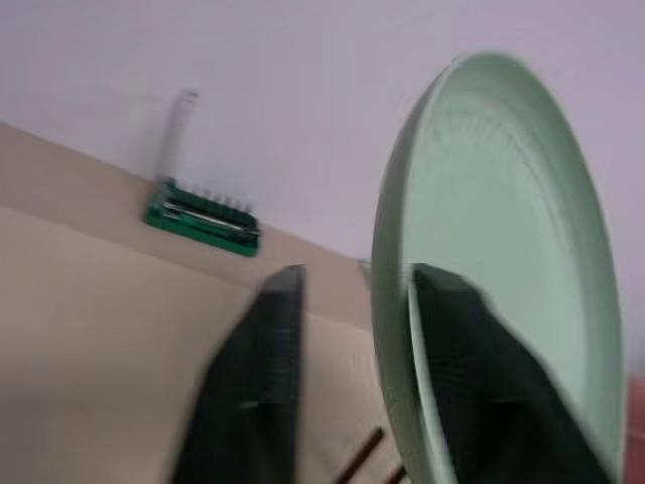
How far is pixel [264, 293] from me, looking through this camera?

85mm

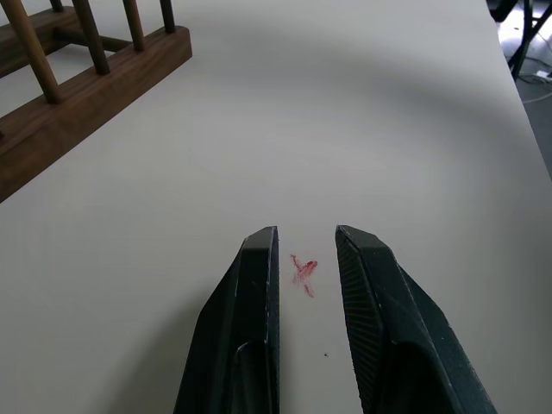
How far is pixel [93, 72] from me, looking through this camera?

192mm

